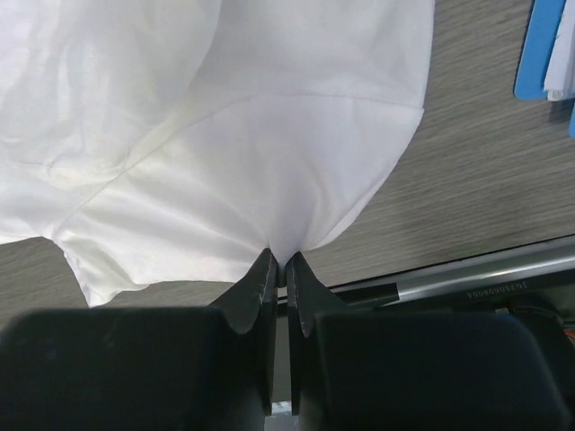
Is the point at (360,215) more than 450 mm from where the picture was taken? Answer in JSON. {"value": false}
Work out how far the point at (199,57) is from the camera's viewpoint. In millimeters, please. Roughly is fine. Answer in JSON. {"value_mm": 145}
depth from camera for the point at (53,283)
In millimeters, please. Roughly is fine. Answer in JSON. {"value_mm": 242}
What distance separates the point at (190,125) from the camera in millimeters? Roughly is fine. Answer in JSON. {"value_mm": 163}
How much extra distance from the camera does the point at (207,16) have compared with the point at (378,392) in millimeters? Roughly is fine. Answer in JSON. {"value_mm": 104}
